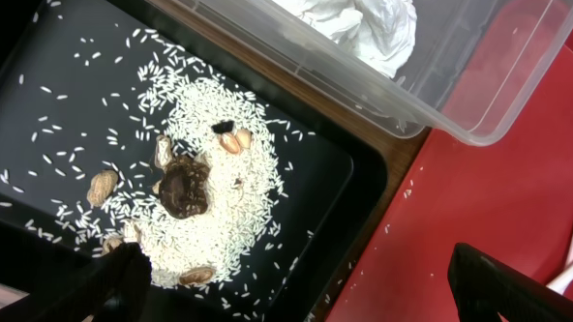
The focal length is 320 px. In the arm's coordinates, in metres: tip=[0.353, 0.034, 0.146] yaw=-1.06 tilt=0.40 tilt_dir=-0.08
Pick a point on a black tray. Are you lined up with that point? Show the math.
Black tray: at (336, 187)
Going straight down, the gripper lands at: (253, 169)
Gap right in the image: about 0.070 m
Gap up in the image: about -0.019 m
Image right, in the arm's axes = (cos(yaw), sin(yaw)) = (cos(-1.06), sin(-1.06)) = (0.489, -0.872)
Image up, in the arm's axes = (-sin(yaw), cos(yaw)) = (0.872, 0.489)
Move = gap right * image right + gap up * image up = 0.070 * (0.489, -0.872) + (-0.019) * (0.872, 0.489) = (0.018, -0.070) m
New position = tip + move = (0.353, 0.034) + (0.018, -0.070) = (0.371, -0.036) m
Distance to move = sqrt(0.018^2 + (-0.070)^2) = 0.072 m
Lined up (within 0.02 m)? 0.072 >= 0.02, so no
